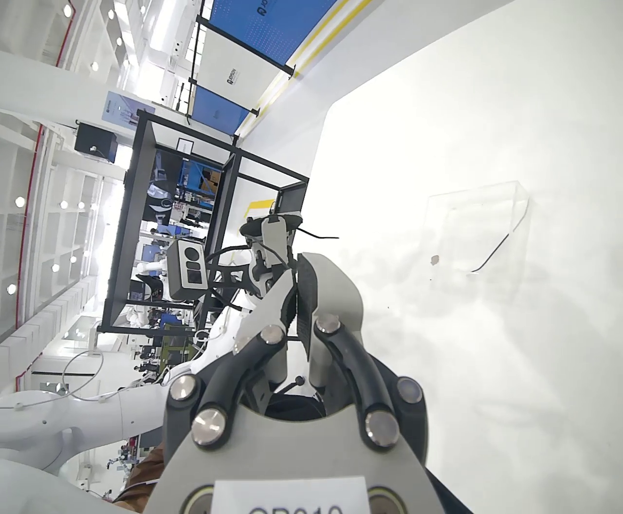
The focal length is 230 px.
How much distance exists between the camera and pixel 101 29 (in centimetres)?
329.7

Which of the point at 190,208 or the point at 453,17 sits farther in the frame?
the point at 190,208

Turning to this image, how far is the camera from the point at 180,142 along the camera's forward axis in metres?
3.526

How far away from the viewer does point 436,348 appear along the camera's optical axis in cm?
28.6

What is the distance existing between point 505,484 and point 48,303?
18.182 ft

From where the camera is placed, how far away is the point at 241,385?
68 millimetres

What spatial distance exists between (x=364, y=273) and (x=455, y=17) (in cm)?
143.3

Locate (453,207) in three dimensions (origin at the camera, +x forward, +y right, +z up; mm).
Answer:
(300, 191, 54)

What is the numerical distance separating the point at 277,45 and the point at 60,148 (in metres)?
3.523

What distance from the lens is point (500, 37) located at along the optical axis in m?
0.276

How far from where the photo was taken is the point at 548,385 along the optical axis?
0.620 feet

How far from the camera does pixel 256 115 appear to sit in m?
3.588

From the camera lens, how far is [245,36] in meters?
2.329

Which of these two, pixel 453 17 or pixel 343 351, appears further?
pixel 453 17

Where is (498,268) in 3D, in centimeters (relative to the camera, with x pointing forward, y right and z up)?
(24.5, 20.7, -2.1)

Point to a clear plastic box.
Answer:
(516, 204)

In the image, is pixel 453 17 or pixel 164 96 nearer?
pixel 453 17

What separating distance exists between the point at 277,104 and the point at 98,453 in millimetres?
5346
